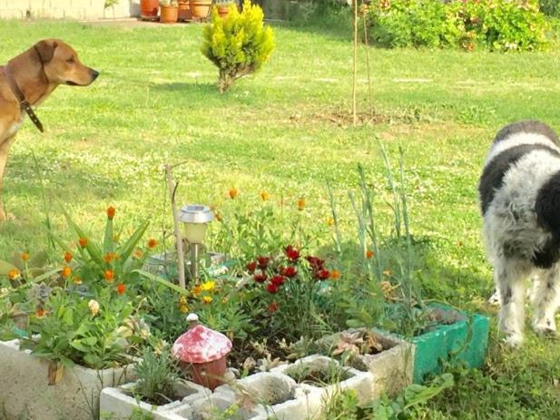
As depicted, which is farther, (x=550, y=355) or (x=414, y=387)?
(x=550, y=355)

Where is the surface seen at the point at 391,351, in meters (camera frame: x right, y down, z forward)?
(0.46, 0.59, 4.00)

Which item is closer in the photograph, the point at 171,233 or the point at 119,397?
the point at 119,397

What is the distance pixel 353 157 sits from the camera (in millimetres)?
9265

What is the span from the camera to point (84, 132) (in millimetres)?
10189

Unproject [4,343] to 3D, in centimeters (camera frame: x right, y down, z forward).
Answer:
(-112, 54, 392)

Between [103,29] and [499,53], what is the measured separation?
7.93 m

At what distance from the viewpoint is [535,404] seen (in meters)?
4.14

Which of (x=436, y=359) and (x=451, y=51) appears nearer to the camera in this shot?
(x=436, y=359)

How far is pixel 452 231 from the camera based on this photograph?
677 cm

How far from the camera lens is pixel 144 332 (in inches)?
154

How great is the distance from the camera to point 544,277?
5.17 m

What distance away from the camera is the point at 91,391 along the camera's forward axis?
12.1ft

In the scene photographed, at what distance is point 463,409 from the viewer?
13.3 feet

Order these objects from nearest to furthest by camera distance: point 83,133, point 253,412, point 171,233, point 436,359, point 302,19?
point 253,412, point 436,359, point 171,233, point 83,133, point 302,19

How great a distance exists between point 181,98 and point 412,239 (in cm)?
733

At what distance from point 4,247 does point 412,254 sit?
282 centimetres

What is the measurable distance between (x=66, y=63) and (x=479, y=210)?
319 centimetres

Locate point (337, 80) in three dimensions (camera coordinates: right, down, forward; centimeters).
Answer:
(85, -193, 1431)

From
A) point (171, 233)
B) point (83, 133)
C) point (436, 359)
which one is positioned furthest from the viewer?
point (83, 133)

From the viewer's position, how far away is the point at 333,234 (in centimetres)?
642

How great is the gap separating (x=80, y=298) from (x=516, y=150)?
282cm

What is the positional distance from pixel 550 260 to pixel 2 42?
13.8 metres
